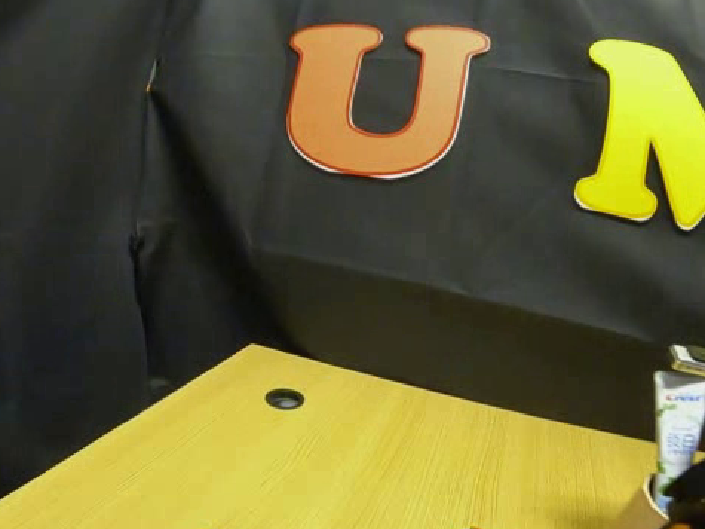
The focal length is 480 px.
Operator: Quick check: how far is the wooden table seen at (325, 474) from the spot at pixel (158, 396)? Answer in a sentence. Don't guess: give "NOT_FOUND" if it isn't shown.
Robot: The spot at pixel (158, 396) lies at a distance from the wooden table seen at (325, 474) of about 0.536 m.
